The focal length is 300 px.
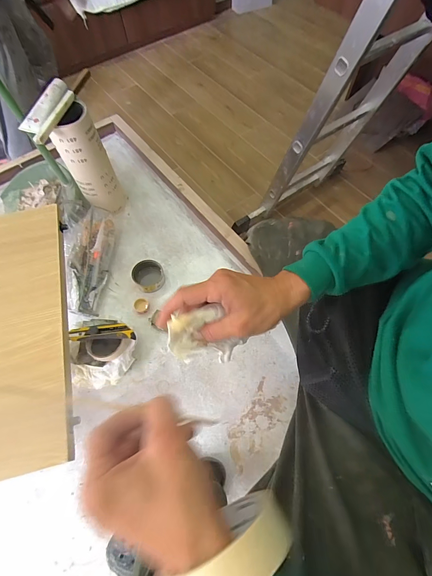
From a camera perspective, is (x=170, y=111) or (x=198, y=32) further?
(x=198, y=32)

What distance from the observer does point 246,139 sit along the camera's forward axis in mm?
1653

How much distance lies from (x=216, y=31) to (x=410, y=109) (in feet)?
4.92

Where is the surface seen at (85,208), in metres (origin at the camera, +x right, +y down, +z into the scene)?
(-0.394, -0.240, 0.893)

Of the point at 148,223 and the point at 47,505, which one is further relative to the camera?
the point at 148,223

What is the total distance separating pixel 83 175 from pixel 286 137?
4.005 feet

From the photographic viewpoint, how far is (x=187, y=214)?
0.95 m

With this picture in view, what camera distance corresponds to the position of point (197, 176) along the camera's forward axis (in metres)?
1.50

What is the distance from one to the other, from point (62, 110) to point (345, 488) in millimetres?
886

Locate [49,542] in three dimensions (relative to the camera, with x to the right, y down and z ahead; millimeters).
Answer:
(-333, 509, 591)

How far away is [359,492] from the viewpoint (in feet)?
0.98

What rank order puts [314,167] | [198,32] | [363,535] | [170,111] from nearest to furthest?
[363,535]
[314,167]
[170,111]
[198,32]

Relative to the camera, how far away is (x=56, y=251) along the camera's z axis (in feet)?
1.53

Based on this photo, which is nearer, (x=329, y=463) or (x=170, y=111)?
(x=329, y=463)

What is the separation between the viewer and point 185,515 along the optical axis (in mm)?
178

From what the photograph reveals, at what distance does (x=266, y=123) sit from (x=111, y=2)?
1100 millimetres

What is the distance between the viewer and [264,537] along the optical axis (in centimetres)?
17.5

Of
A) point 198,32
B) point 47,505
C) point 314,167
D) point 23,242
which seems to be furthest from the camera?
point 198,32

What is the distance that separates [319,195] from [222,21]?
1769 mm

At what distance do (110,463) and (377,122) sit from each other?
1.88 meters

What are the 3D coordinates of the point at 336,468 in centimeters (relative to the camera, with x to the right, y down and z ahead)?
(13.2, 19.6, 32.2)

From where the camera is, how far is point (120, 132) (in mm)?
1111

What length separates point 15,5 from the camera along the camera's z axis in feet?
3.15
